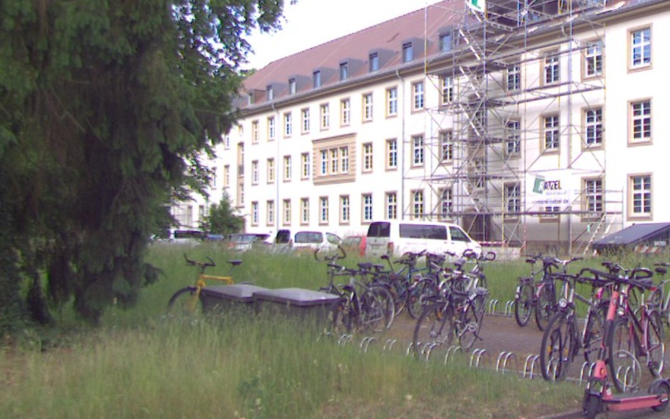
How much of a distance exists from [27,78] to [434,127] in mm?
42663

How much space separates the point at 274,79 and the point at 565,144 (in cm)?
4143

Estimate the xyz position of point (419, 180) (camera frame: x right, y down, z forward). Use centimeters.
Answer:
(559, -182, 5074)

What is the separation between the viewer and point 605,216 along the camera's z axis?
36427 millimetres

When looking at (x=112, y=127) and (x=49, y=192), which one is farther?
(x=49, y=192)

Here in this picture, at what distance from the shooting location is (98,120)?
8246 mm

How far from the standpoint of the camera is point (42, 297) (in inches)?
433

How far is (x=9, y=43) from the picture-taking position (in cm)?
699

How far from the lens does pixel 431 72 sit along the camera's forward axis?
4564 centimetres

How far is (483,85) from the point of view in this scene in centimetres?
4541

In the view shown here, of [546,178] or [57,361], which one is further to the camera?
[546,178]

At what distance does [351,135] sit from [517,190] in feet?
67.8

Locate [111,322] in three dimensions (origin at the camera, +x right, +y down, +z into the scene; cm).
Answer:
(-302, 151, 1152)

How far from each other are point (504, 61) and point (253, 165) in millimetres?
34127

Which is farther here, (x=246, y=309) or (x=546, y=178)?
(x=546, y=178)

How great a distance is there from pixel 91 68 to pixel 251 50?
19.9 meters

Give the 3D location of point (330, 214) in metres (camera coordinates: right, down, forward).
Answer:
(-0.14, 0.35, 59.97)

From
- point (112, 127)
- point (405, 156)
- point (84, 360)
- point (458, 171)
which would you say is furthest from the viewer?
point (405, 156)

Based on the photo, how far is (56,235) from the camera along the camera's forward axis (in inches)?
430

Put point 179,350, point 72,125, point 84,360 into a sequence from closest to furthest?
point 179,350 < point 84,360 < point 72,125

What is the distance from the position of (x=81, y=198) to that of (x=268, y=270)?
7.81 m

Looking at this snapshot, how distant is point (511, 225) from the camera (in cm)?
4327

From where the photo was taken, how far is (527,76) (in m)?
42.4
